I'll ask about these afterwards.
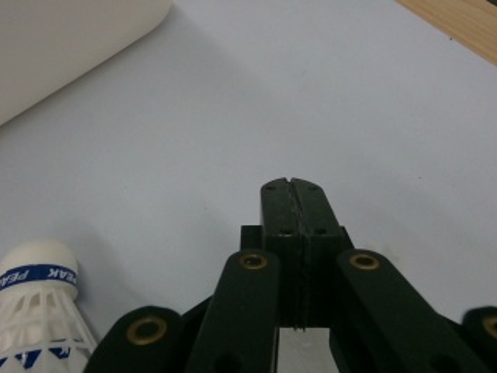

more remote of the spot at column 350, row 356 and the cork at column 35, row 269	cork at column 35, row 269
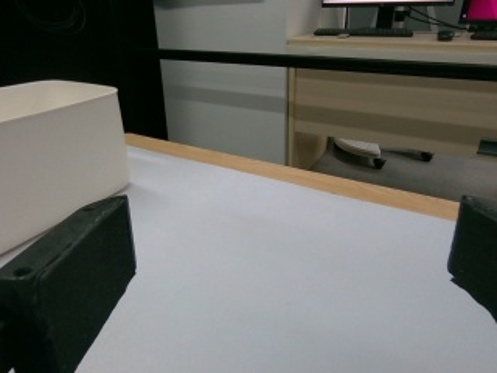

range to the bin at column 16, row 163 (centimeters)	36.9
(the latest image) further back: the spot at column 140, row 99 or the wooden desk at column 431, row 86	spot at column 140, row 99
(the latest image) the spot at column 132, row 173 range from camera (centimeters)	57.4
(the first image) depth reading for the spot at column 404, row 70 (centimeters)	20.3
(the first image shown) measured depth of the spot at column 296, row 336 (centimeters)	12.8
